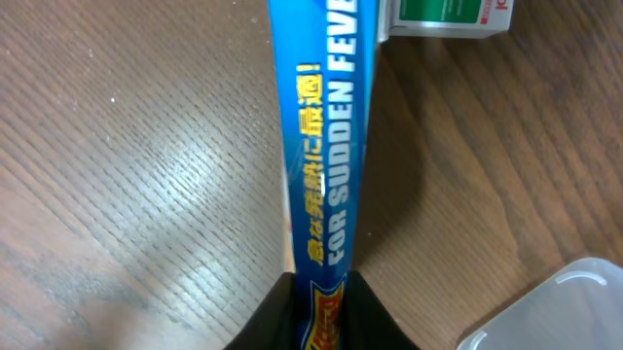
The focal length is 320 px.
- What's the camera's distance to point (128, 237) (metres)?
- I'd say 0.188 m.
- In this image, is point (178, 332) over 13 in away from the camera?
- No
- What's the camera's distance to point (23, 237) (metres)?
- Its depth is about 0.187 m.
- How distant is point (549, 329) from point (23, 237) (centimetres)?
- Around 33.7 cm.
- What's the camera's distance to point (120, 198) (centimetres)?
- Its depth is about 18.2 cm.
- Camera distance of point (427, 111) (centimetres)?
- Looks like 17.1 cm.
